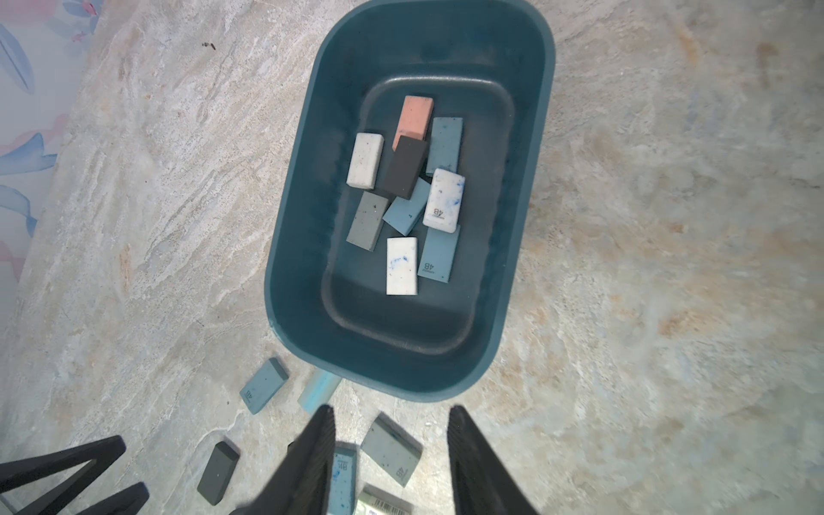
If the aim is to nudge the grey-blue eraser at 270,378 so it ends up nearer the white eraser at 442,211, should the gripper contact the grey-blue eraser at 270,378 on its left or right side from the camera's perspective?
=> left
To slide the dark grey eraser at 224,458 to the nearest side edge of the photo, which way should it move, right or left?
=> left
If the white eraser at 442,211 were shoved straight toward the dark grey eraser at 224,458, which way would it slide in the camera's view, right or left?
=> left
